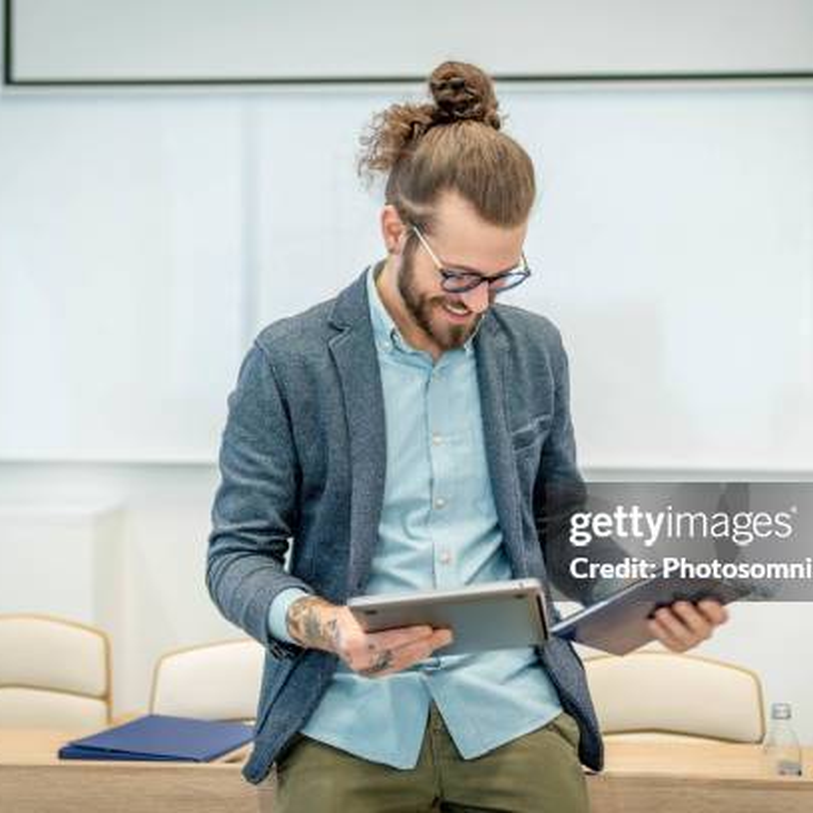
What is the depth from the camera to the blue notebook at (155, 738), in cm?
276.4
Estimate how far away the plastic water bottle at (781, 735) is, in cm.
272.5
